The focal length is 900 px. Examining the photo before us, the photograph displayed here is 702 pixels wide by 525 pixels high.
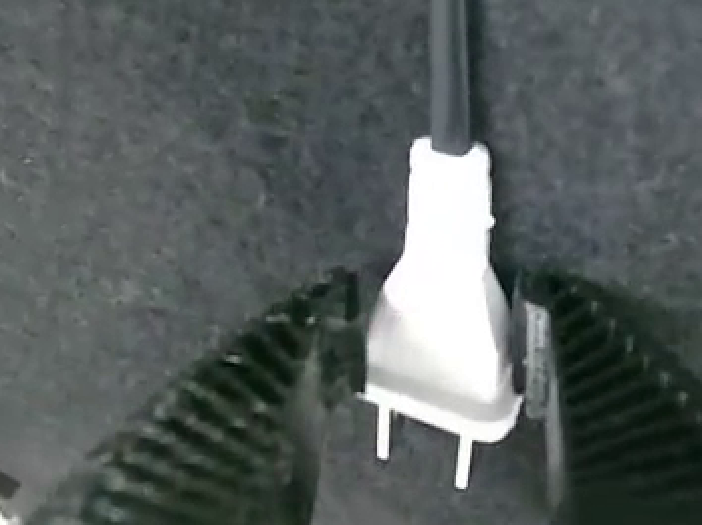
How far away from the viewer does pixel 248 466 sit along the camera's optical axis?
0.10 metres

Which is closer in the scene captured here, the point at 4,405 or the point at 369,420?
the point at 369,420

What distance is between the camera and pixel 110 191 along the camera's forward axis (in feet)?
0.42

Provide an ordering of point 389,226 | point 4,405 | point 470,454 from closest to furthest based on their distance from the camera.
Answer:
point 389,226, point 470,454, point 4,405

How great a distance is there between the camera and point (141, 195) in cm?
12.7

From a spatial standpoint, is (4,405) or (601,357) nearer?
(601,357)

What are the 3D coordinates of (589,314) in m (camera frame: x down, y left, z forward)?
(0.006, -0.029, 0.109)

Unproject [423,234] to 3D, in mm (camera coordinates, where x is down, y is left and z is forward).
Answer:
(-3, -9, 110)

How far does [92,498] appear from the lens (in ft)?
0.31

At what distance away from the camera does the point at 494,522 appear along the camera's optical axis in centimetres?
14.8

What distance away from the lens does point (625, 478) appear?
9.1 cm

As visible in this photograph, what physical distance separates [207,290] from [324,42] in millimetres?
49

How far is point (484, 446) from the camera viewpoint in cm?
13.8

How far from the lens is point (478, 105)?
9.9 cm

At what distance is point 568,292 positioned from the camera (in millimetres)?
111

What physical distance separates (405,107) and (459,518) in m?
0.08

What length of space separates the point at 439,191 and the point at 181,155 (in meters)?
0.04

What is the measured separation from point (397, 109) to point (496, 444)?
58mm

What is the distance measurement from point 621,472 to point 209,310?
0.07 metres

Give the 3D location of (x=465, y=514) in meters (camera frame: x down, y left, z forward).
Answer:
(0.041, -0.019, 0.150)

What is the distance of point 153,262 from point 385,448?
4.6cm

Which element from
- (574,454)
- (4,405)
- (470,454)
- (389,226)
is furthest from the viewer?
(4,405)

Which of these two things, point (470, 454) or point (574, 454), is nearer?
point (574, 454)
